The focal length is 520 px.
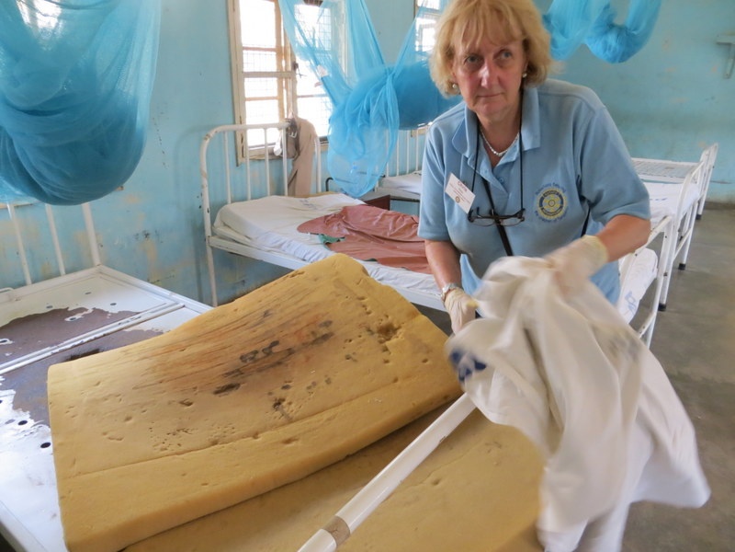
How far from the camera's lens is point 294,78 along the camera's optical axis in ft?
11.2

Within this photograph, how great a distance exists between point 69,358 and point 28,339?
10.0 inches

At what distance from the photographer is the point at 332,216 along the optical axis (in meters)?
3.11

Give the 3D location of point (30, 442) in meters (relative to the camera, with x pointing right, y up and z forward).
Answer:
(-0.77, -0.38, 1.19)

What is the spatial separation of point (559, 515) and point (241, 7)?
3.20 m

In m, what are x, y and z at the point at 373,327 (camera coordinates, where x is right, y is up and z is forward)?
(0.01, -0.12, 1.19)

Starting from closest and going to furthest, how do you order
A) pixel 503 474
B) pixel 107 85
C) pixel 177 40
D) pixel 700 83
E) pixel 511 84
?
1. pixel 503 474
2. pixel 511 84
3. pixel 107 85
4. pixel 177 40
5. pixel 700 83

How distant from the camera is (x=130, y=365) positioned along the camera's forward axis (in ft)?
3.73

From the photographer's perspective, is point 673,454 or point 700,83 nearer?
point 673,454

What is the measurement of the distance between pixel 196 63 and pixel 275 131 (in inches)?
27.8

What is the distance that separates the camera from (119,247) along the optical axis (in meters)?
2.76

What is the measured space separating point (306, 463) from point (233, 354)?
0.33 m

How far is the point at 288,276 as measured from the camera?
4.33 feet

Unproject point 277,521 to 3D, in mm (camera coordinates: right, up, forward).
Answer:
(-150, -405, 858)

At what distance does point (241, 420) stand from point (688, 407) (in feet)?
7.44

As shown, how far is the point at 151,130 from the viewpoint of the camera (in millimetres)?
2727

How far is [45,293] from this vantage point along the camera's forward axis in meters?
2.07

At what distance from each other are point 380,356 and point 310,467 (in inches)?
11.3

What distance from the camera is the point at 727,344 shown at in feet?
9.81

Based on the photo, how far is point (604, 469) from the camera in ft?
2.09

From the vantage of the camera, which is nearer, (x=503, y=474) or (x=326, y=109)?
(x=503, y=474)

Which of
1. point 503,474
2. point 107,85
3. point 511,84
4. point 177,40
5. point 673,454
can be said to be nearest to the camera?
point 673,454

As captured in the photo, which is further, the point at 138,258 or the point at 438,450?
the point at 138,258
